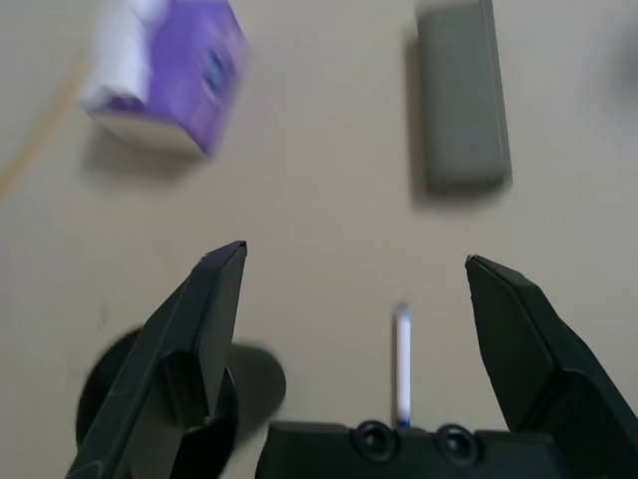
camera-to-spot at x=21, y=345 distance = 34.9 cm
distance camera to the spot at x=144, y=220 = 36.2 cm
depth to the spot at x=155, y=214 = 36.1 cm
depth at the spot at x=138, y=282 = 34.6 cm
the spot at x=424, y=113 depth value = 31.3 cm
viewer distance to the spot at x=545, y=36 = 34.5 cm
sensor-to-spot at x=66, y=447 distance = 31.8 cm
